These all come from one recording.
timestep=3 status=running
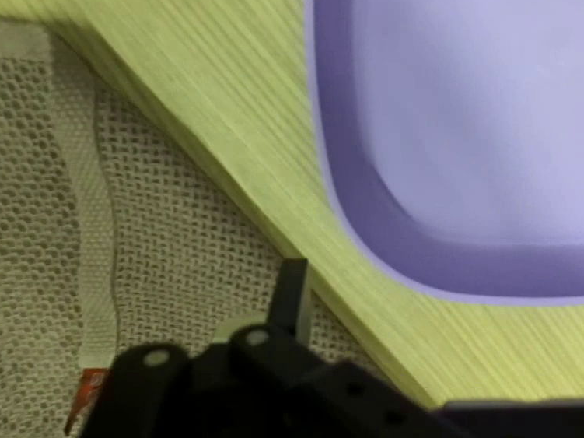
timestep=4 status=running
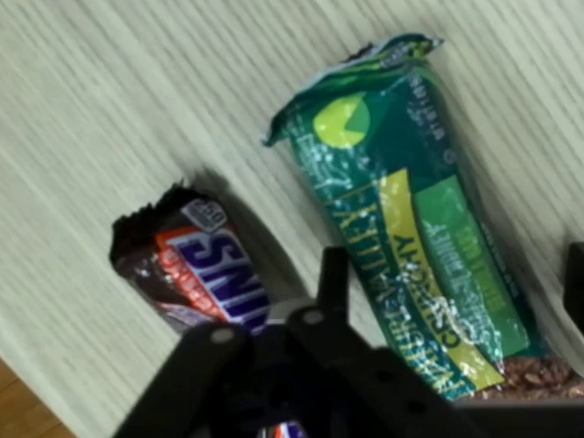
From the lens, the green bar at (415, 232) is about 142 mm away.
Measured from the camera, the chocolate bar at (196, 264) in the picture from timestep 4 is 154 mm away.
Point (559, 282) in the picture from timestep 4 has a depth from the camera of 166 mm.
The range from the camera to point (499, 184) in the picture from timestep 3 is 237 mm.
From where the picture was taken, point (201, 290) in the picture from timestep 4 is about 154 mm away.
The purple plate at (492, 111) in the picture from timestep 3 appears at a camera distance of 229 mm.
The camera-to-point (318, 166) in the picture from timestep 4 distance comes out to 144 mm.
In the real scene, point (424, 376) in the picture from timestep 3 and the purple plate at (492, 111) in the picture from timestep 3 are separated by 132 mm, point to point.
